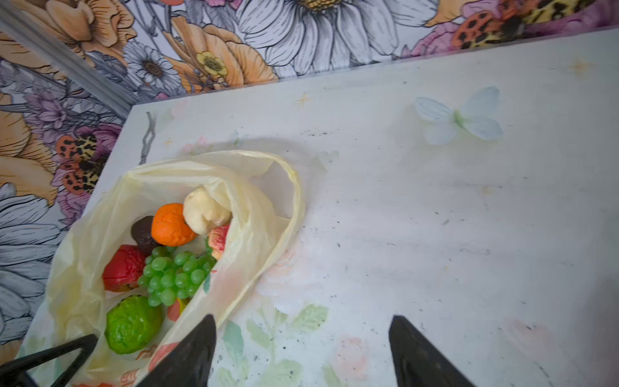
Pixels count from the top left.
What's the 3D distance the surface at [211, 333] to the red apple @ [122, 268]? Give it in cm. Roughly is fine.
About 37 cm
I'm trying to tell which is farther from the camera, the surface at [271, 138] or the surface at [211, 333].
The surface at [271, 138]
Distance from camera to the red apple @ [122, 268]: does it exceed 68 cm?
Nope
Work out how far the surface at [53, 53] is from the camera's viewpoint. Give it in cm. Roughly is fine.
About 50 cm
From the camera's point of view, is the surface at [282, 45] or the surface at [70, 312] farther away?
The surface at [282, 45]
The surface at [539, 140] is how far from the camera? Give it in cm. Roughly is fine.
About 26 cm
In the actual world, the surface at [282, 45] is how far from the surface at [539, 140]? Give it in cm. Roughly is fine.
About 41 cm
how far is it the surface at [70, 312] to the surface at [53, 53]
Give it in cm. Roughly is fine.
About 57 cm
